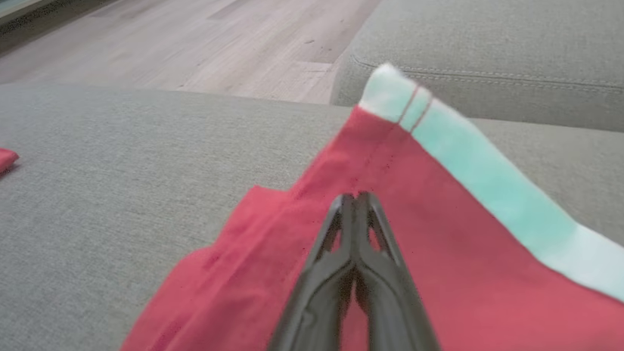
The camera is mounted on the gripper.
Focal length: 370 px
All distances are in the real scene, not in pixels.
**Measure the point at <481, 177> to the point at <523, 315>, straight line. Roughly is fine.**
About 5 cm apart.

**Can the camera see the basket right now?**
No

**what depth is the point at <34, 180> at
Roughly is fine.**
About 26 cm from the camera.

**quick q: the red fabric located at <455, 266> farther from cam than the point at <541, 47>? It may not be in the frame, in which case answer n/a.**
No

